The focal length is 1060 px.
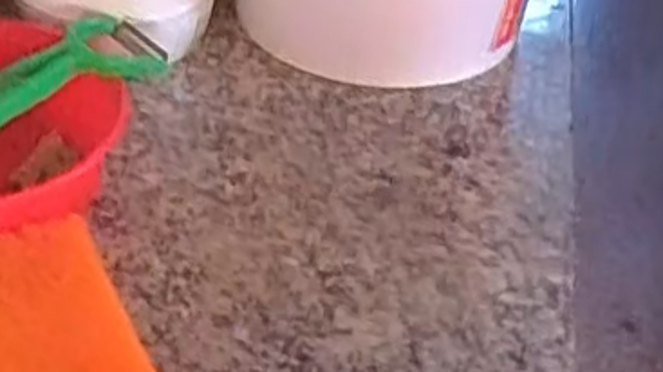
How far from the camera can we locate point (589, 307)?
5.513 ft

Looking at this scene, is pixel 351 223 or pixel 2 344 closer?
pixel 2 344

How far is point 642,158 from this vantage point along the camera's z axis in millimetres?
1520

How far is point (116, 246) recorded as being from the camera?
560mm

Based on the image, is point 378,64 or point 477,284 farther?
point 378,64

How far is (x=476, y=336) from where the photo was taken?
530 millimetres

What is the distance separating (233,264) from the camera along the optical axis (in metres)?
0.56

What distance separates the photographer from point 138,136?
0.64m

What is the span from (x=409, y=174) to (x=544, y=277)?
4.33 inches

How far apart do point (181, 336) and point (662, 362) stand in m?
1.30

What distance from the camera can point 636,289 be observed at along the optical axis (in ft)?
5.52

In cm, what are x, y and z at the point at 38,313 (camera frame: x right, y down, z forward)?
(-13.2, 5.7, 47.9)

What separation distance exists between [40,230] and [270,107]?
0.671 feet

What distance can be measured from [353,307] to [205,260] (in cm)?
8.3

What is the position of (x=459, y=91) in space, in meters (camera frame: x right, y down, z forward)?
(0.086, -0.064, 0.714)

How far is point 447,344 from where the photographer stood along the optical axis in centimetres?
52.4

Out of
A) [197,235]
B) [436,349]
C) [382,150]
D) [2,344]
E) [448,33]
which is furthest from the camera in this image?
[448,33]

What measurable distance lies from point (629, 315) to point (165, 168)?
123.0 cm

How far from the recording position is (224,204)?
59.9 cm

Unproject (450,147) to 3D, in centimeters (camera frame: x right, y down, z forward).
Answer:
(7.5, -2.4, 66.9)

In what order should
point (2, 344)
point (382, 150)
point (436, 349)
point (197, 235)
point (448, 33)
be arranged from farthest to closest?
point (448, 33)
point (382, 150)
point (197, 235)
point (436, 349)
point (2, 344)

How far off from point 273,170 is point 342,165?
0.142 ft
